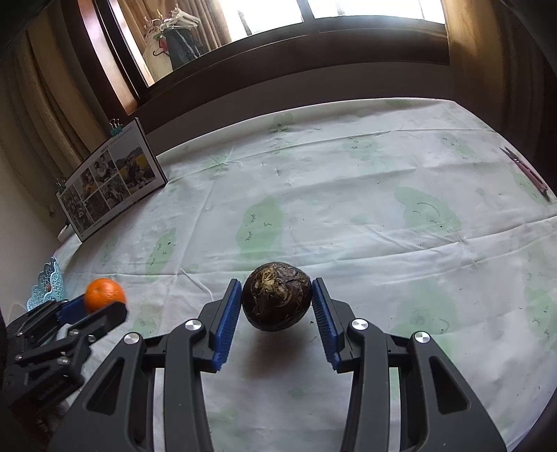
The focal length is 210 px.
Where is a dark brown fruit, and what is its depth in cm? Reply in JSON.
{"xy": [276, 296], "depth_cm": 10.8}
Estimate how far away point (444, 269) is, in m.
0.114
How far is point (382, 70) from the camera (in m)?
0.438
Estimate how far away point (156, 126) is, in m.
0.644
